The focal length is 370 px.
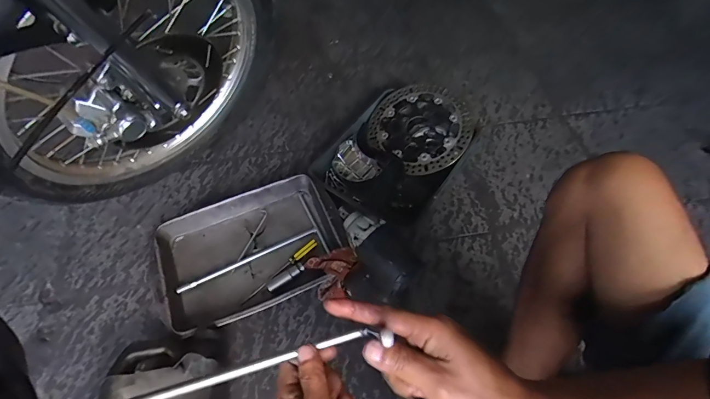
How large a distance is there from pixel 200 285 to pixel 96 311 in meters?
0.189

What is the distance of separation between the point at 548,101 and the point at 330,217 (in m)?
0.636

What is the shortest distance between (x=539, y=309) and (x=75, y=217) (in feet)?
2.902

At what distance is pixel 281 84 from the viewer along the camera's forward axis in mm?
977

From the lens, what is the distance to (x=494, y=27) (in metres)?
0.973

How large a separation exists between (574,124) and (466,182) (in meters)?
0.328

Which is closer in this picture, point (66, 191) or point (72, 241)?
point (66, 191)

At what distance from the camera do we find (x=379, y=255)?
0.488 meters

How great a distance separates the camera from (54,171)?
0.589 metres

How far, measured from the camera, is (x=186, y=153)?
0.829m

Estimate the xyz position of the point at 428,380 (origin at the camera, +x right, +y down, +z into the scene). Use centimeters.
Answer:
(5.1, 12.6, 25.6)

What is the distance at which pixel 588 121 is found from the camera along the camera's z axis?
2.922ft

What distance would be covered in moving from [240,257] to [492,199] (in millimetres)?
540

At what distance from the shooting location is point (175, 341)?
0.607 meters

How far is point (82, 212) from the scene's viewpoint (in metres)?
0.784

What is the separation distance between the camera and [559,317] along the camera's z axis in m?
0.413

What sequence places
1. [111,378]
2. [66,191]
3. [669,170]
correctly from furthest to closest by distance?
[669,170]
[66,191]
[111,378]

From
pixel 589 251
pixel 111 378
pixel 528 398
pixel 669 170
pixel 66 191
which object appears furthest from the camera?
pixel 669 170

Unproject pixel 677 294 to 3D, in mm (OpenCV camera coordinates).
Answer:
(325, 95, 370)

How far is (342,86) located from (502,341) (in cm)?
70.3

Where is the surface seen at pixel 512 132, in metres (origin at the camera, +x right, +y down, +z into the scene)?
(0.381, -0.161, 0.887)

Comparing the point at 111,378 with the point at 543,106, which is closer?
the point at 111,378

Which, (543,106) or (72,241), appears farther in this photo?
(543,106)
